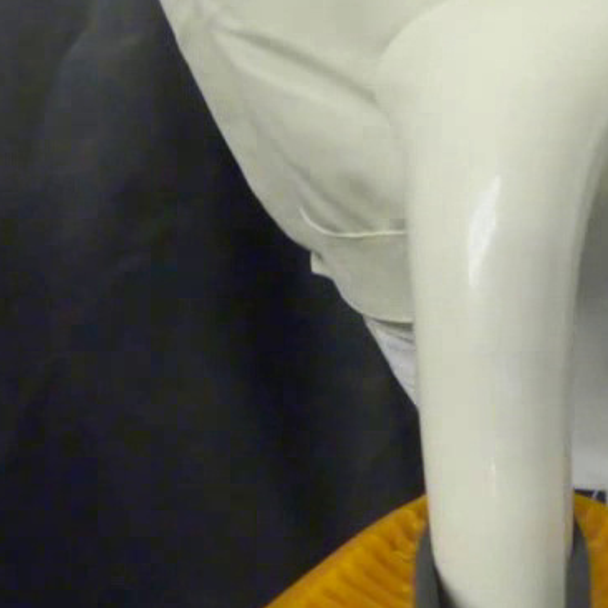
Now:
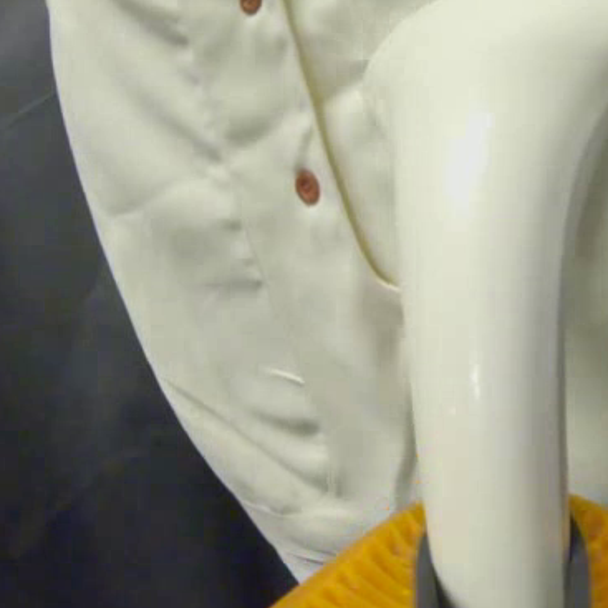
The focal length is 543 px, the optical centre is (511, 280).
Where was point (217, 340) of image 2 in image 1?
out of view
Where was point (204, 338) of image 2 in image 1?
out of view
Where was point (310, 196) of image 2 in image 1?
out of view
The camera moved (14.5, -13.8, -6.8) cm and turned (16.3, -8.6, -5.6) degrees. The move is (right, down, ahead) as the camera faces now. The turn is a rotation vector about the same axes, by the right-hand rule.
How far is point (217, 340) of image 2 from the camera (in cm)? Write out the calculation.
Same point in image 1: out of view, so can't triangulate
Depth ~ 27.1 cm
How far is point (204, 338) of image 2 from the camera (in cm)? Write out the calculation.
Same point in image 1: out of view, so can't triangulate
Depth ~ 27.3 cm
